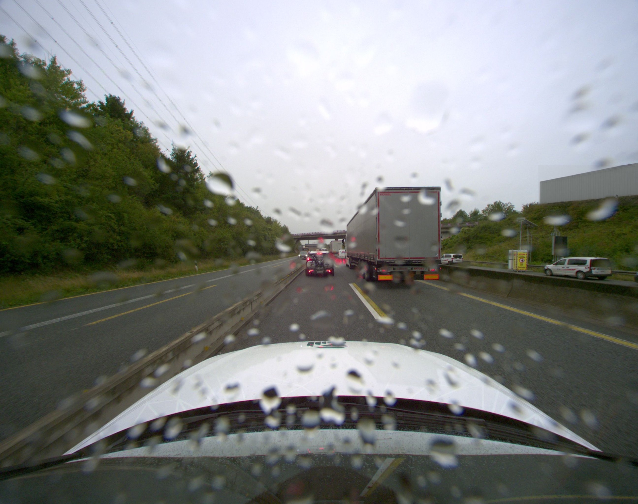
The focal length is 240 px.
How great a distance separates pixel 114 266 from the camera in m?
14.5

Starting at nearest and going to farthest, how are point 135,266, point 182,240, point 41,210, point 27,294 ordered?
1. point 27,294
2. point 41,210
3. point 135,266
4. point 182,240

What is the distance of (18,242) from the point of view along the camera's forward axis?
31.1 ft

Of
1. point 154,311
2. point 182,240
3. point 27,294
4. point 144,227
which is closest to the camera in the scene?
point 154,311

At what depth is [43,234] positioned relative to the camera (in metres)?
10.5

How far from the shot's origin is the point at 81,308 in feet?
21.9

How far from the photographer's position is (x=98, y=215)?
12.9m

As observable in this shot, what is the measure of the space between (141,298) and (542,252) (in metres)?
42.1

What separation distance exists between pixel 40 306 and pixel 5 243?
4.74m

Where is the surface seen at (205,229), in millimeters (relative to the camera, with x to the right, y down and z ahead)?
(-13743, -2395, 27777)

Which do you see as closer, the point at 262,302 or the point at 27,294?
the point at 262,302

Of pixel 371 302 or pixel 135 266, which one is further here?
pixel 135 266

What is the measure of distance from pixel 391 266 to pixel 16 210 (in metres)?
18.3

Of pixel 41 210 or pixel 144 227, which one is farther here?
pixel 144 227

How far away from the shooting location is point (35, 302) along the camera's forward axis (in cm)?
764

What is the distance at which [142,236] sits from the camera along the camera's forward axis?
1575 cm

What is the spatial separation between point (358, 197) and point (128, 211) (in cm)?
1529

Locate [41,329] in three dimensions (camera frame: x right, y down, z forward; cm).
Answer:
(-579, 159, 490)

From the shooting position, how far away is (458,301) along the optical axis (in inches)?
280

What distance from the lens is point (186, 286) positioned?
35.3ft

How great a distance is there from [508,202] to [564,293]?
7742cm

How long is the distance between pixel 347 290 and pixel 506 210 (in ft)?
257

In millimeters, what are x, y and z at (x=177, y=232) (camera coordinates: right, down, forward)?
(-12940, -1579, 21173)
